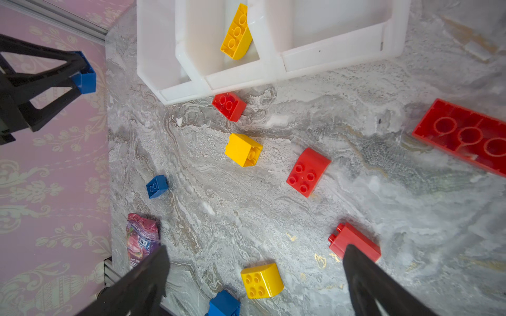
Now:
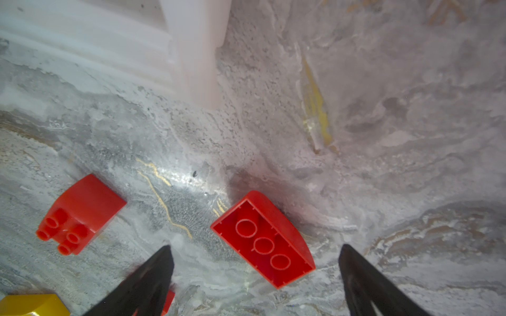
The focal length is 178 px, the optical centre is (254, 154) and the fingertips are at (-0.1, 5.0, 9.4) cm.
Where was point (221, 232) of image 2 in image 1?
[422, 135]
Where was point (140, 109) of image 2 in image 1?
[338, 96]
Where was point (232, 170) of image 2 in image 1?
[410, 106]
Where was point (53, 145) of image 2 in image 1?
[289, 137]
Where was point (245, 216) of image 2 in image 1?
[440, 115]
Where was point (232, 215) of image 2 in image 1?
[428, 117]
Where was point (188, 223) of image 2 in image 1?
[382, 163]
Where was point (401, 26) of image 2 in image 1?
out of view
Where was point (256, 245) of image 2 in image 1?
[461, 138]
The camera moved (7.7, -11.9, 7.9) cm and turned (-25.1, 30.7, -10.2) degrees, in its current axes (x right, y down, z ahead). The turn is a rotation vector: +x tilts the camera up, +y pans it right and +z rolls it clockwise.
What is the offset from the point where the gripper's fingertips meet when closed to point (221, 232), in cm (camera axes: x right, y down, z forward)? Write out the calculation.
Match in image 1: (422, 135)
Lens distortion: small
Corrected for the turn = (422, 135) rotated by (25.1, -30.7, 10.2) degrees = (308, 82)
Disparity in y = 82 - 232 = -150 px
Pixels from centre = 82 - 154 = -72 px
Depth = (focal length * move down - pixels from centre * move ahead) / disparity = (178 * (-11.9) - (-72) * 7.9) / (-150) = (-2118.2 - (-568.8)) / (-150) = -1549.4 / (-150) = 10.3 cm
Right of the camera ~ -1.9 cm
Down from the camera ~ 4.3 cm
Offset = (right, down, depth) - fingertips = (-1.9, 4.3, 10.3) - (-0.1, 5.0, 9.4) = (-1.8, -0.7, 0.9) cm
Would closing now pinch that exact spot? maybe
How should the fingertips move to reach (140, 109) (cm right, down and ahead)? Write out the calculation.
Match in image 1: (338, 96)
Lens distortion: small
Corrected for the turn = (338, 96) rotated by (25.1, -30.7, 10.2) degrees = (261, 13)
Disparity in x = 261 - 140 = 121 px
Pixels from centre = 261 - 254 = 7 px
Depth = (focal length * move right - pixels from centre * move ahead) / disparity = (178 * 7.7 - 7 * 7.9) / 121 = (1370.6 - 55.3) / 121 = 1315.3 / 121 = 10.9 cm
Right of the camera ~ -7.1 cm
Down from the camera ~ -2.5 cm
Offset = (right, down, depth) - fingertips = (-7.1, -2.5, 10.9) - (-0.1, 5.0, 9.4) = (-7.0, -7.5, 1.5) cm
Would closing now pinch that exact spot? no
